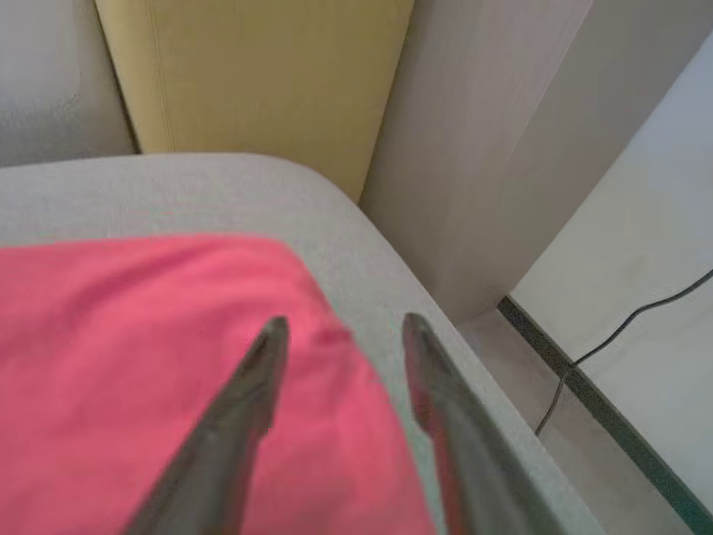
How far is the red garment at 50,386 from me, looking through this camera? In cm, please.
About 15.9 cm

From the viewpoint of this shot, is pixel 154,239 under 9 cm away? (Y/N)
N

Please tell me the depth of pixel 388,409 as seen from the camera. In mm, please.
About 183 mm

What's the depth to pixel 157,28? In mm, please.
About 341 mm

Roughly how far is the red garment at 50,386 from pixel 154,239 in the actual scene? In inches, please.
About 3.9 in

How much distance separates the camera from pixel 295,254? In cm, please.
About 24.7 cm

